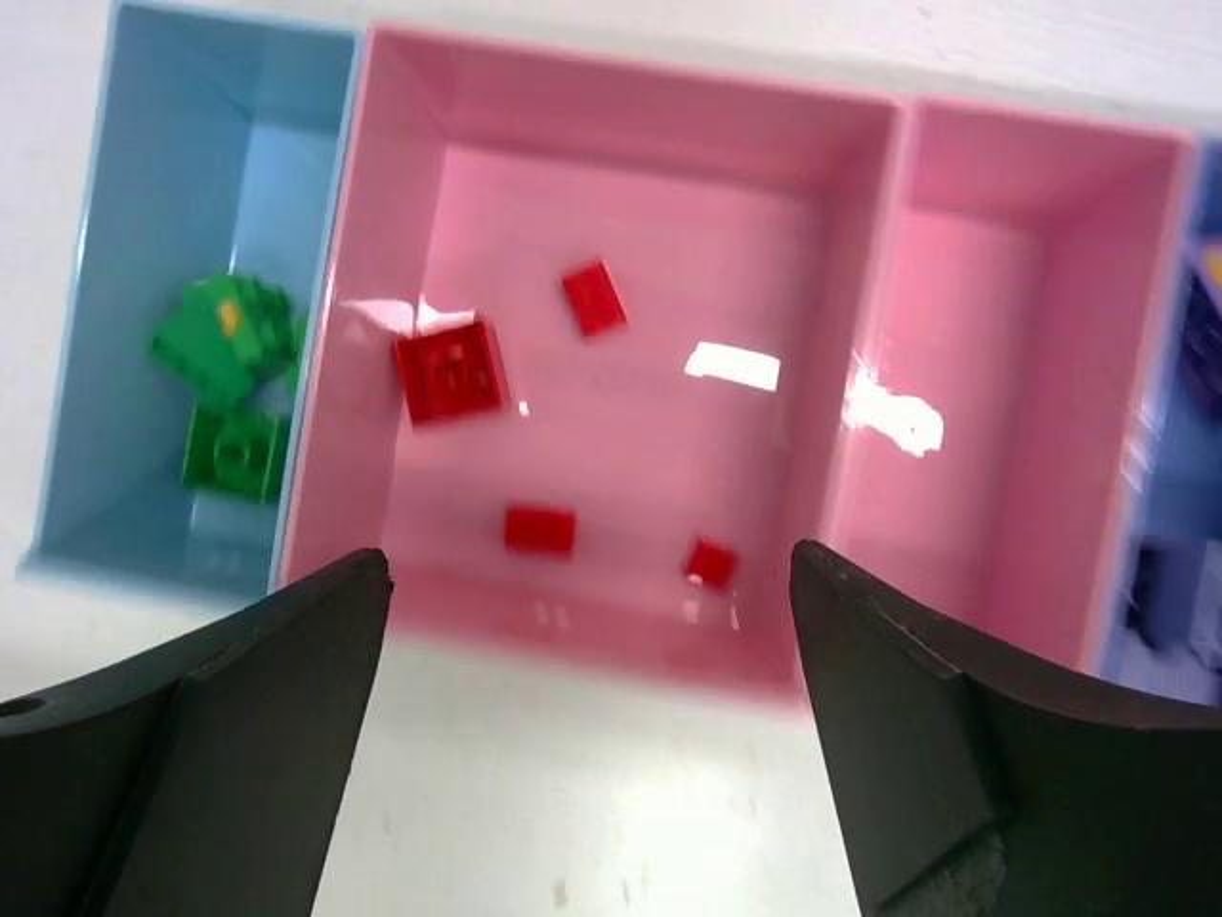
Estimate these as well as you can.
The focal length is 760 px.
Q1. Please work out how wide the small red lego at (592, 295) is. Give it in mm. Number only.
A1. 16

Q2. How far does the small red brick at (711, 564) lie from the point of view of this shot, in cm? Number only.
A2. 26.9

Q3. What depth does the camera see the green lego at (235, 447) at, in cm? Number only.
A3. 25.8

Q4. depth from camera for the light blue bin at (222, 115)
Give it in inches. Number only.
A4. 10.2

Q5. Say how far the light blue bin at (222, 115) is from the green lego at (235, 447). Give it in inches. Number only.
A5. 4.5

